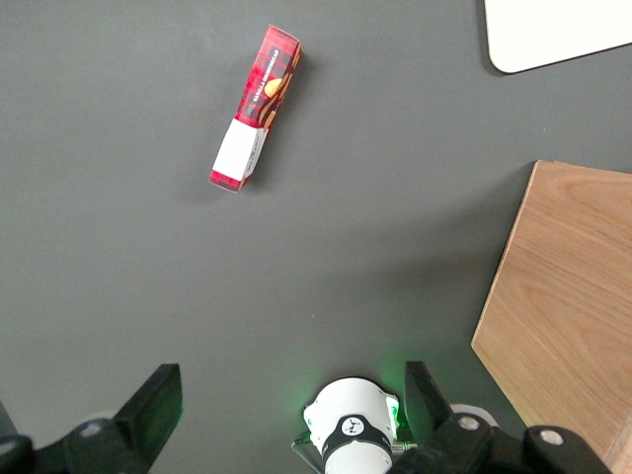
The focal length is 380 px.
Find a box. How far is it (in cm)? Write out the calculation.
Location: (279, 53)
Edges: (224, 187), (287, 34)
Span in the image = sqrt((287 - 224)^2 + (187 - 34)^2) = 165 px
Real span: about 20.8 cm
Depth = focal length * real span / span in the image = 380 * 20.8 / 165 = 47.9 cm
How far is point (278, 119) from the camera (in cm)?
58.8
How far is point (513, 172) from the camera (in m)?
0.620
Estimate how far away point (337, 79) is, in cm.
57.2
